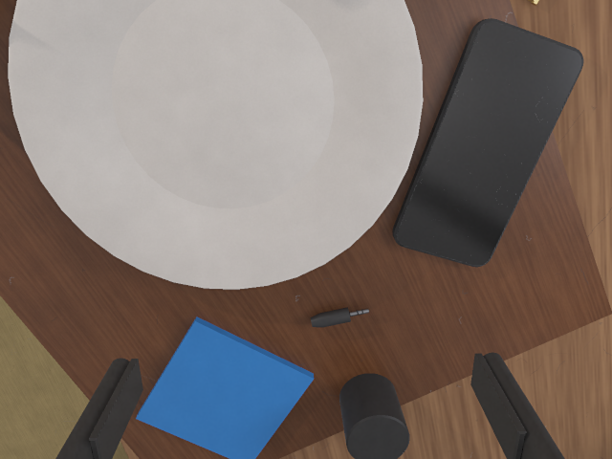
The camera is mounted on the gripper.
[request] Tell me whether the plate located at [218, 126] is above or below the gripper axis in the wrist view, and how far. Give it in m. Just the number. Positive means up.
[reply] 0.05
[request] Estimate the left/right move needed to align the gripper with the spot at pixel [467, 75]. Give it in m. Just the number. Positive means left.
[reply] -0.10
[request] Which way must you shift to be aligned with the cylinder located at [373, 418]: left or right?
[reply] right
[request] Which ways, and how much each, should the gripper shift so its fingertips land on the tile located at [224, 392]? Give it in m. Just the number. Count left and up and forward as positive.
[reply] 0.06, -0.15, 0.17
